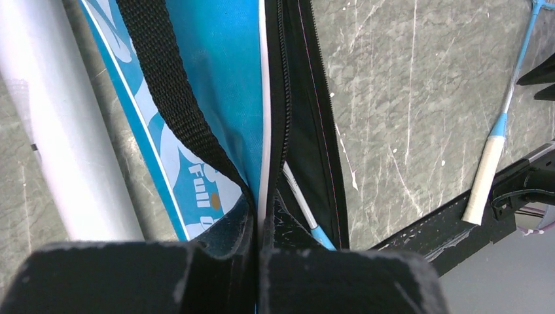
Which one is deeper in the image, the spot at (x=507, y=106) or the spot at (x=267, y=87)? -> The spot at (x=507, y=106).
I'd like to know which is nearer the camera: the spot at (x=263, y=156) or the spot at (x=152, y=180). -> The spot at (x=263, y=156).
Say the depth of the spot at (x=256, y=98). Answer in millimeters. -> 113 mm.
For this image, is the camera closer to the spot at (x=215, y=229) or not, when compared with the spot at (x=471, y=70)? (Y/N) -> Y.
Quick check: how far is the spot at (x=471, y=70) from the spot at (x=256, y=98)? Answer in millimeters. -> 521 mm.
